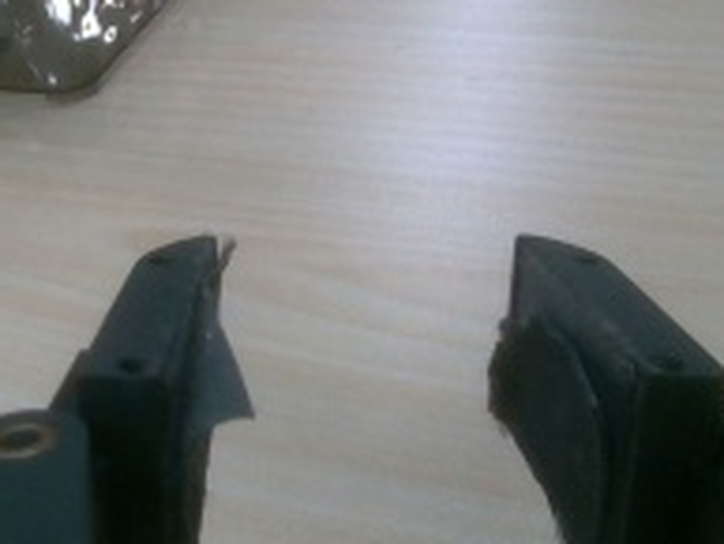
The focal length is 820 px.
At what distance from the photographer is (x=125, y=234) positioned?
20.0 cm

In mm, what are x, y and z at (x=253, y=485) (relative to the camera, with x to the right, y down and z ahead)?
(-20, 39, 148)

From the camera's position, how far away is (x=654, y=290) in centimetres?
18.2

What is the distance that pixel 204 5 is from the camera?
29.5 centimetres

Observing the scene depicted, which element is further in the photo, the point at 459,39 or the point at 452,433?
the point at 459,39

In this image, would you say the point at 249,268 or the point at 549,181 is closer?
the point at 249,268

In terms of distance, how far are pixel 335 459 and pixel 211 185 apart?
0.091 metres

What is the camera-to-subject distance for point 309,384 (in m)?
0.165

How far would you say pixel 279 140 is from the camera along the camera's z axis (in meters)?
0.228

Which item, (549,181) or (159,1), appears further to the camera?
(159,1)

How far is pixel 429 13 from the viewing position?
11.12 inches

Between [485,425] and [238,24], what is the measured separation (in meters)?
0.184

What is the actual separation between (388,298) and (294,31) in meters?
0.132

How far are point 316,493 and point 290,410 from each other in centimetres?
1.9

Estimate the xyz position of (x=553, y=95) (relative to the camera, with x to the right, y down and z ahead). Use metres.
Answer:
(0.055, -0.051, 0.241)

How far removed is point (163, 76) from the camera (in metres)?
0.258

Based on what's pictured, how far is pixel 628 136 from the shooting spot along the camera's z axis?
22.5 cm

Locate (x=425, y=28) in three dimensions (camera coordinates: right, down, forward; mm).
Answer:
(21, -82, 275)

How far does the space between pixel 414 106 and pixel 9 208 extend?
117mm

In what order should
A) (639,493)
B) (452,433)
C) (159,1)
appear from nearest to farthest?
(639,493)
(452,433)
(159,1)

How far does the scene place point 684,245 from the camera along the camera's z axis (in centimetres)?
19.2

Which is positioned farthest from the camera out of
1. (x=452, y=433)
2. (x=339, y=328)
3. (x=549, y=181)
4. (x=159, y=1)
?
(x=159, y=1)

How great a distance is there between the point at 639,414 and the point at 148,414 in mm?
42
